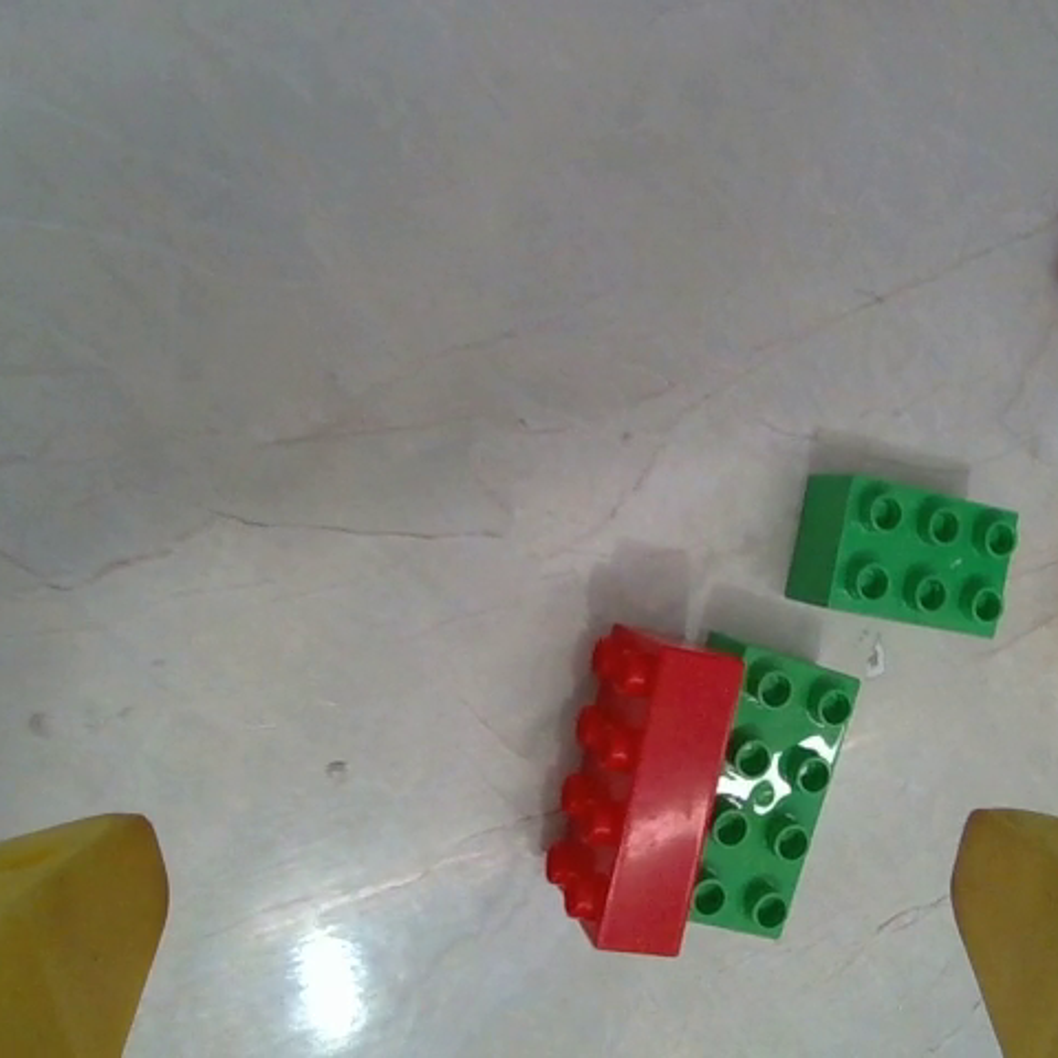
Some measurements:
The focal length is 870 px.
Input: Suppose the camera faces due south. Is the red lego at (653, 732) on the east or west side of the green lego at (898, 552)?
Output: east
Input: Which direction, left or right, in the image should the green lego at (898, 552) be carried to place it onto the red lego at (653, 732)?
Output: left
